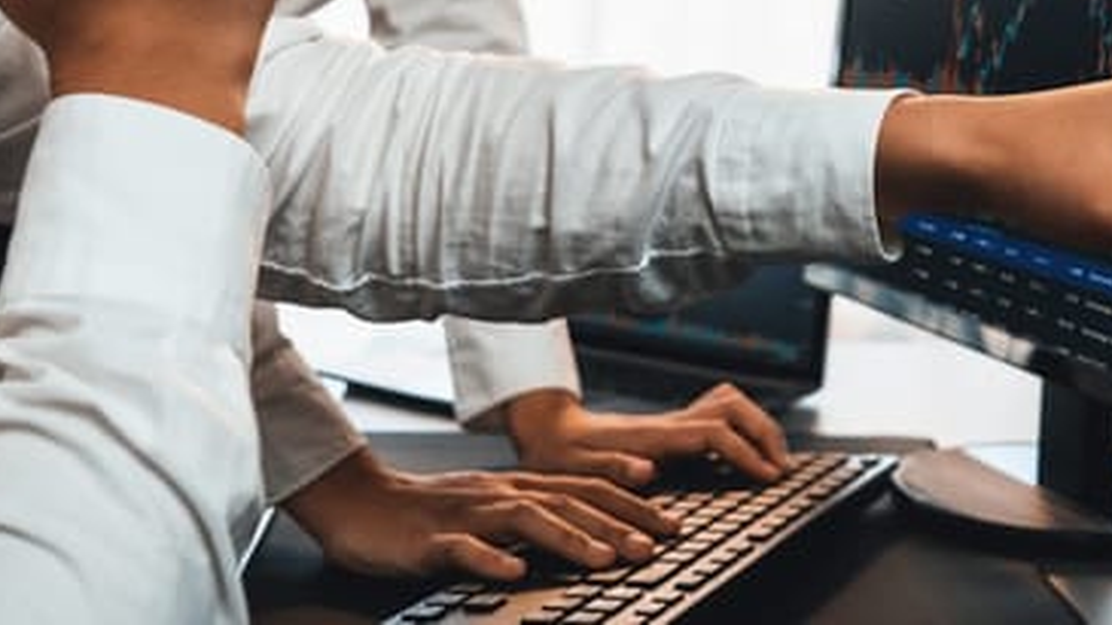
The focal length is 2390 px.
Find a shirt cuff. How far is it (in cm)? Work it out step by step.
Pixel: (138, 214)
Opposite edges: (25, 178), (257, 251)
Size in pixels = √((257 − 25)² + (251 − 178)²) = 243 px
True size ≈ 8.9 cm
Depth = focal length × true size / size in pixels = 2390 × 8.9 / 243 = 87.5 cm
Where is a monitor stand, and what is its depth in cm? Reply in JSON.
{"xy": [1070, 489], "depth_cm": 130.4}
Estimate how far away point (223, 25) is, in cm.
91.2
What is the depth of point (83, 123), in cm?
87.2
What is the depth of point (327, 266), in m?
1.185
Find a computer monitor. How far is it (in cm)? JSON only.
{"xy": [1095, 4], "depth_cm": 125.4}
